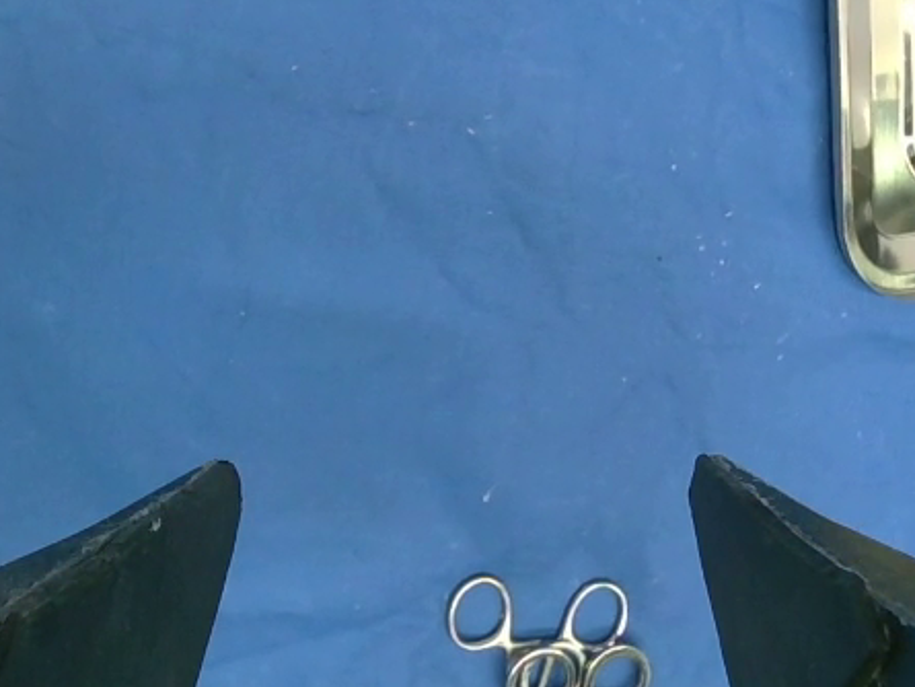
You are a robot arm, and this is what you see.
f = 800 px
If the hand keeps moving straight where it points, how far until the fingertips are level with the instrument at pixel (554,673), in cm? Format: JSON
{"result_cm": 2.7}
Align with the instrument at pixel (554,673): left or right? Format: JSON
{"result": "right"}
